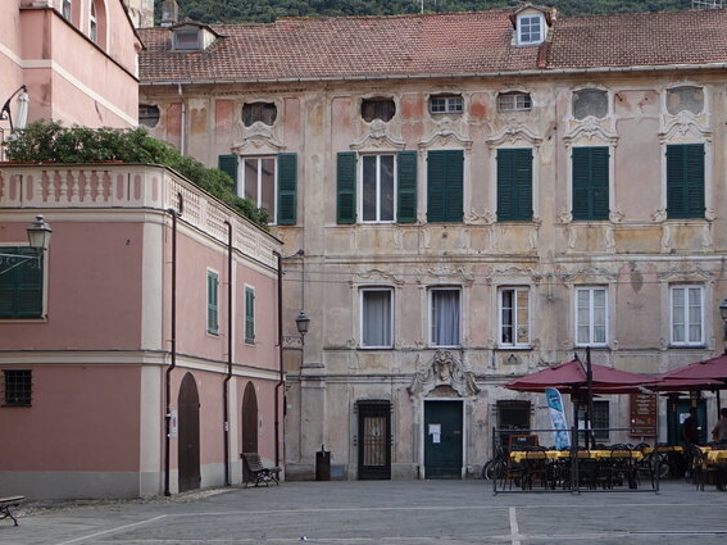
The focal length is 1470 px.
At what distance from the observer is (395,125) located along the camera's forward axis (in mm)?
36446

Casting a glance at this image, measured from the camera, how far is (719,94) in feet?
116

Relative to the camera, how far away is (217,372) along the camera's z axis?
94.0 ft

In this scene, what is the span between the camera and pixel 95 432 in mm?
24170

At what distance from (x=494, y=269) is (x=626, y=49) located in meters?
6.46

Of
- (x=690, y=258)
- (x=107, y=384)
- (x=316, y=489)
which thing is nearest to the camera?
(x=107, y=384)

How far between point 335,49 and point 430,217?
5.38 meters

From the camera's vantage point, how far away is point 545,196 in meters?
35.5

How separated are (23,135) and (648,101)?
1625cm

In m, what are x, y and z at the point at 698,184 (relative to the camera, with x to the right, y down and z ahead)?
(7.99, -2.11, 34.87)

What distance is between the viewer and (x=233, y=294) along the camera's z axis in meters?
30.2

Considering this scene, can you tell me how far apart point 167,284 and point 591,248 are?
44.5ft

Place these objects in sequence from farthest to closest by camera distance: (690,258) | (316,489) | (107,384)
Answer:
(690,258) → (316,489) → (107,384)

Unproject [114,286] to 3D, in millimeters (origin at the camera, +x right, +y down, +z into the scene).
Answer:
(-4103, 236, 24335)

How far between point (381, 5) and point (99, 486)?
48239 mm

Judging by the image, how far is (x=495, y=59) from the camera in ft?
120

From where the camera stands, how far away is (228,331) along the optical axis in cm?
2967

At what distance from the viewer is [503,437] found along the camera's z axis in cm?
3399

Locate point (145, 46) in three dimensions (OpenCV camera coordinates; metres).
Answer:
(-5.83, -6.04, 39.65)

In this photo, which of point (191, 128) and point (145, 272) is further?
point (191, 128)

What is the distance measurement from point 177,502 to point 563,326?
1424 cm

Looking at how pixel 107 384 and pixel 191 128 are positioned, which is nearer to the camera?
pixel 107 384
